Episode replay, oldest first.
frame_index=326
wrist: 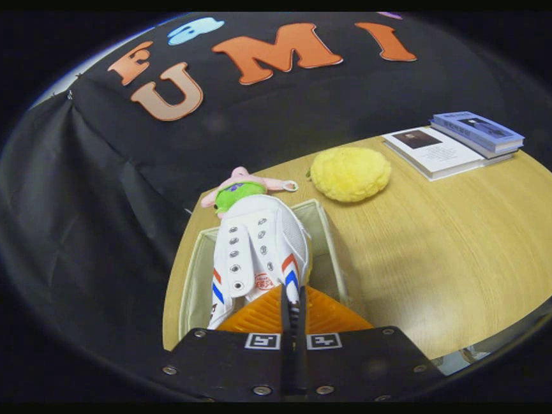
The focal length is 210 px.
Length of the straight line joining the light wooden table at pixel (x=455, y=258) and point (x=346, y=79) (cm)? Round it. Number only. 68
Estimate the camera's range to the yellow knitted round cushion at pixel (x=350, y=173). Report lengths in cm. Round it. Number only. 36
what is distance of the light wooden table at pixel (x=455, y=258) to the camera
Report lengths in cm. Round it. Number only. 23
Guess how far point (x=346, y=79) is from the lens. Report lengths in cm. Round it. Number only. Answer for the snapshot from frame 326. 55
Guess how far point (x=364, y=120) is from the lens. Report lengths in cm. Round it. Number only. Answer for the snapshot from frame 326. 66
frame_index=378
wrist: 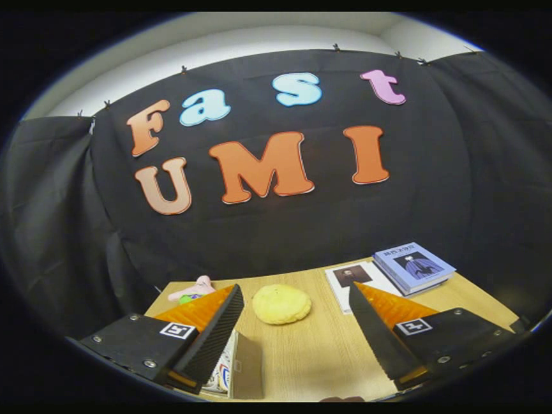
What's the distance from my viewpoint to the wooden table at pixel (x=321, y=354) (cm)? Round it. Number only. 37
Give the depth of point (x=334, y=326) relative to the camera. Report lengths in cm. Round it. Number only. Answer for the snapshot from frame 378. 46
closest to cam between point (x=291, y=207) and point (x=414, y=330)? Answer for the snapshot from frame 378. point (x=414, y=330)
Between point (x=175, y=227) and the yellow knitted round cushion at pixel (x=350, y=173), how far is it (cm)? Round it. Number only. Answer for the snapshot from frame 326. 89
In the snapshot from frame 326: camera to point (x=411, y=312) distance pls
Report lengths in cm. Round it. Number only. 21
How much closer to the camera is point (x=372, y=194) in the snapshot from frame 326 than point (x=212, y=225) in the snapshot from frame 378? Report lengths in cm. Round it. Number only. 47
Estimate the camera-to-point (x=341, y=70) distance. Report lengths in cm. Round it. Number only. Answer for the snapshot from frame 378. 67
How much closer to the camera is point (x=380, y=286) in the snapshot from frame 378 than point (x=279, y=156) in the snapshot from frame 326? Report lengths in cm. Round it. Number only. 22
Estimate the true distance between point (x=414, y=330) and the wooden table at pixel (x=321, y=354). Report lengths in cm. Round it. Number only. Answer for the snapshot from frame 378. 45
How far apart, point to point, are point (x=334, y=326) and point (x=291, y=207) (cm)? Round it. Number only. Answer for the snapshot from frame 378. 52
